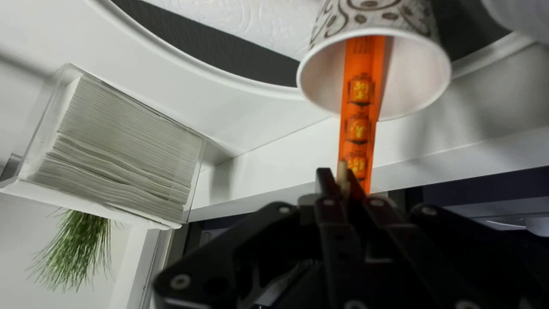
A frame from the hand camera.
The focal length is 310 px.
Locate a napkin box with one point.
[116, 150]

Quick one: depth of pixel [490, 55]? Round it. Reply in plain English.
It's roughly 0.31 metres from the lens.

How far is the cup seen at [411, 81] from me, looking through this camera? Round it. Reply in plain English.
About 0.21 metres from the camera.

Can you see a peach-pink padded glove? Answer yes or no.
No

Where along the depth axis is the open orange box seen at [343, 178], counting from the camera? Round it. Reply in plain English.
I'd need a view that shows the open orange box, and this one doesn't.

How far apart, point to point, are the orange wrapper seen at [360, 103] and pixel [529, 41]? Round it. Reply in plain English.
Straight line: 0.19 metres.

